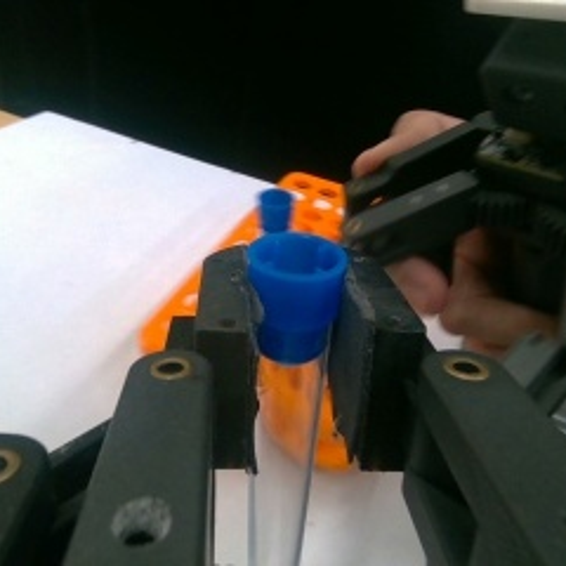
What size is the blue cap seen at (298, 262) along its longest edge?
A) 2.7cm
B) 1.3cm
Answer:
A
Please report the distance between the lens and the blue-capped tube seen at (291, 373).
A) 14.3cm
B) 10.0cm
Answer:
B
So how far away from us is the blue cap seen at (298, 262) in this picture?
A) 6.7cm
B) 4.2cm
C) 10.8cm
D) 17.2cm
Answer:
C
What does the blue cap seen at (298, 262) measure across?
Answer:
1.5cm
